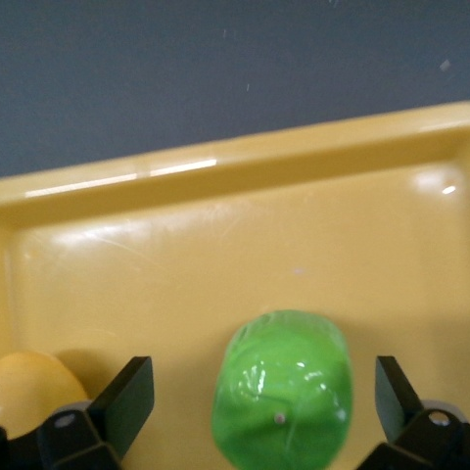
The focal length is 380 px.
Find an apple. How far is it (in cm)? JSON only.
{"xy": [284, 393], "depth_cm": 14.8}
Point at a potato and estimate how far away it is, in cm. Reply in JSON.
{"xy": [10, 387], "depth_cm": 18.4}
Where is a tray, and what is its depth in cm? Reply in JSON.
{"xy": [259, 246], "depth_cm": 22.9}
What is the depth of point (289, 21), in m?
0.238
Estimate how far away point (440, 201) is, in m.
0.225
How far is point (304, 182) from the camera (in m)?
0.230
